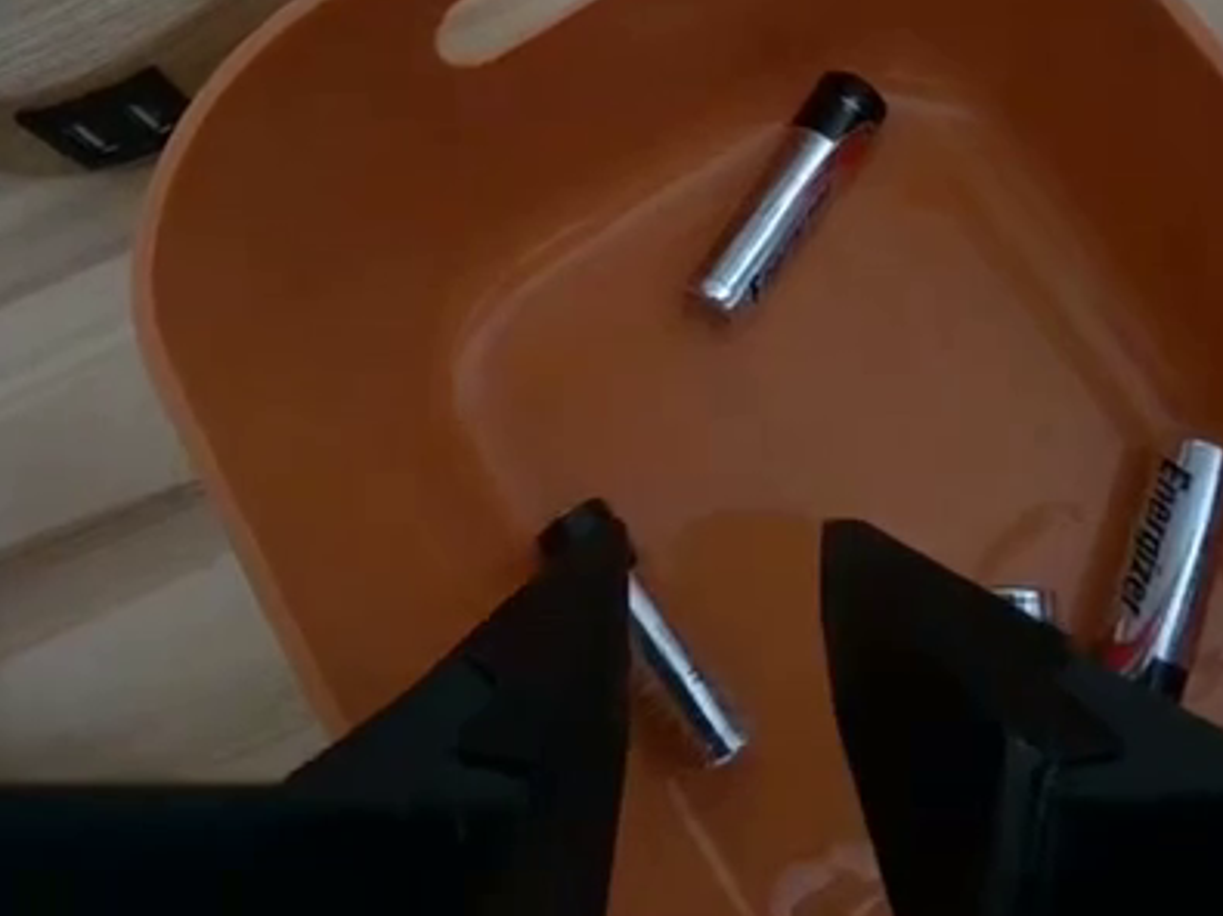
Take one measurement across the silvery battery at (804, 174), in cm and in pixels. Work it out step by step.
Physical span ≈ 4.9 cm
Edges: (721, 315), (861, 81)
Span in pixels = √((861 − 721)² + (315 − 81)²) = 273 px
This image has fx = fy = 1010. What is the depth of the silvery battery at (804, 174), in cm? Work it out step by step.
Depth = focal length × physical span / span in pixels = 1010 × 4.9 / 273 = 18.1 cm
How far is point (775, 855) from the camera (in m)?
0.170
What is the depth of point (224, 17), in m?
0.184
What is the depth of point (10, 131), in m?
0.188
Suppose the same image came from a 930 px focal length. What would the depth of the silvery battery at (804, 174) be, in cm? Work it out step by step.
Depth = focal length × physical span / span in pixels = 930 × 4.9 / 273 = 16.7 cm
